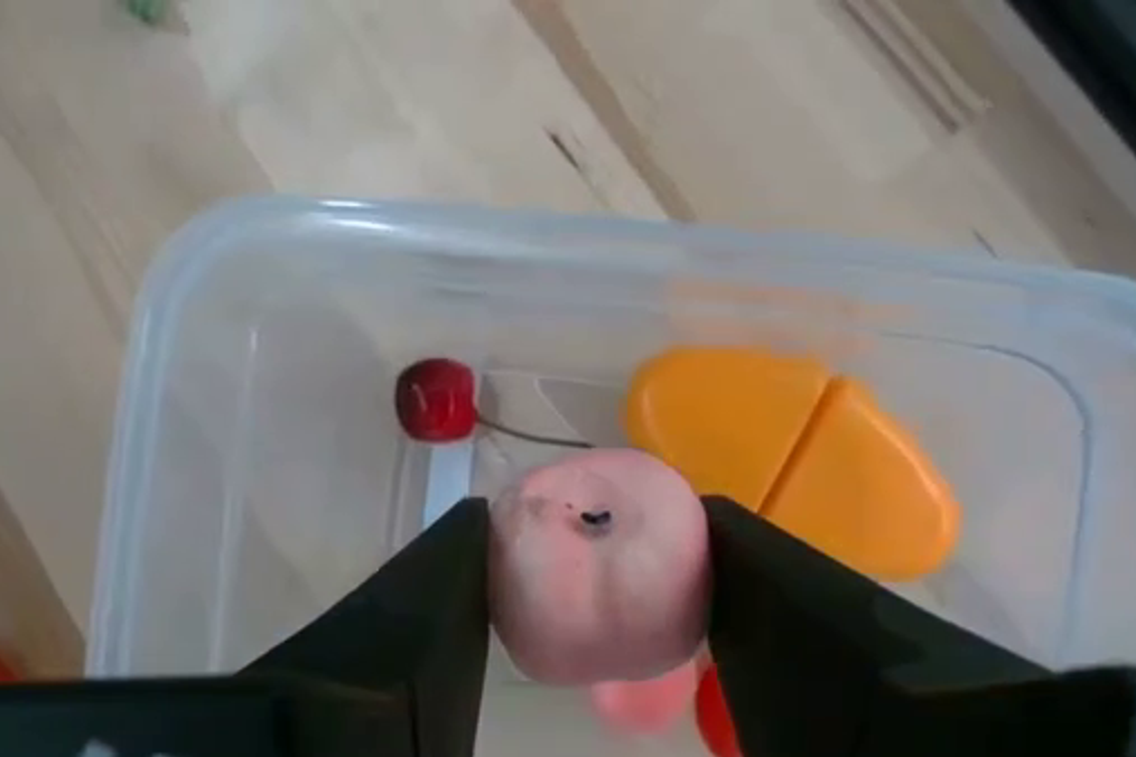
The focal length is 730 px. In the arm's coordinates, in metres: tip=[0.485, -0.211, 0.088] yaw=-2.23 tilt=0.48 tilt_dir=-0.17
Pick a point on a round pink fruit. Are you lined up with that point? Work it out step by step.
Round pink fruit: pixel (601, 587)
Going straight down, the gripper lands at: (604, 529)
Offset right in the picture ≈ 0.003 m
Offset up in the picture ≈ -0.004 m
Picture right, in the arm's axes = (cos(yaw), sin(yaw)) = (cos(-2.23), sin(-2.23)) = (-0.612, -0.790)
Picture up, in the arm's axes = (-sin(yaw), cos(yaw)) = (0.790, -0.612)
Move = offset right × picture right + offset up × picture up = 0.003 × (-0.612, -0.790) + (-0.004) × (0.790, -0.612) = (-0.005, 0.000) m
Goal = tip + move = (0.485, -0.211) + (-0.005, 0.000) = (0.480, -0.211) m
Distance to move = √((-0.005)² + 0.000²) = 0.005 m
Lined up (within 0.02 m)? 0.005 < 0.02, so yes
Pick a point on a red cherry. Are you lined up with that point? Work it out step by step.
Red cherry: pixel (438, 402)
Going straight down, the gripper lands at: (604, 529)
Offset right in the picture ≈ -0.054 m
Offset up in the picture ≈ 0.024 m
Picture right, in the arm's axes = (cos(yaw), sin(yaw)) = (cos(-2.23), sin(-2.23)) = (-0.612, -0.790)
Picture up, in the arm's axes = (-sin(yaw), cos(yaw)) = (0.790, -0.612)
Move = offset right × picture right + offset up × picture up = -0.054 × (-0.612, -0.790) + 0.024 × (0.790, -0.612) = (0.052, 0.028) m
Goal = tip + move = (0.485, -0.211) + (0.052, 0.028) = (0.537, -0.183) m
Distance to move = √(0.052² + 0.028²) = 0.059 m
Lined up (within 0.02 m)? 0.059 ≥ 0.02, so no
